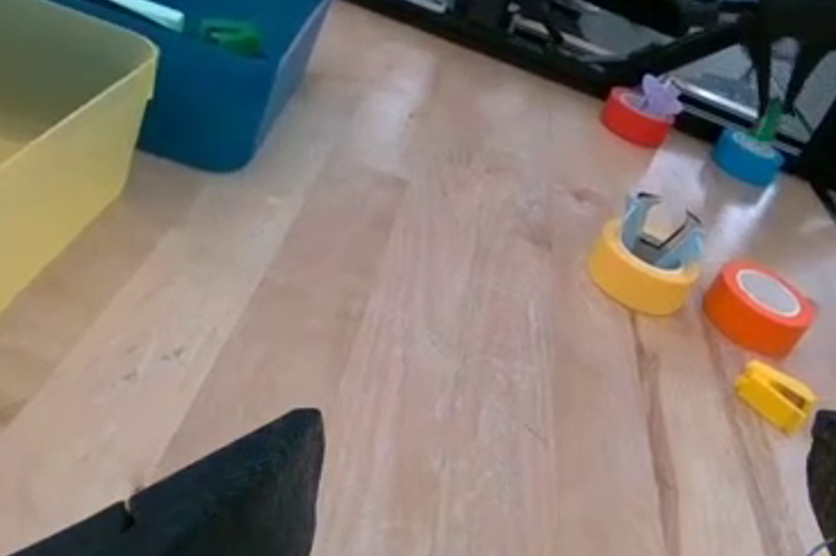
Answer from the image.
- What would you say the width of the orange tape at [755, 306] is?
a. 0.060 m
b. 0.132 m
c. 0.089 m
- a. 0.060 m
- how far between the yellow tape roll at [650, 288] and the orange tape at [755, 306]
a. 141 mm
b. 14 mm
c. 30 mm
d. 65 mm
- d. 65 mm
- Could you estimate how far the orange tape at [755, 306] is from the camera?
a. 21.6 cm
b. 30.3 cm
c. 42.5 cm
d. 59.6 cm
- c. 42.5 cm
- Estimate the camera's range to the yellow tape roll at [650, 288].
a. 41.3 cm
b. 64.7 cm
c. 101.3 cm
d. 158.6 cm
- a. 41.3 cm
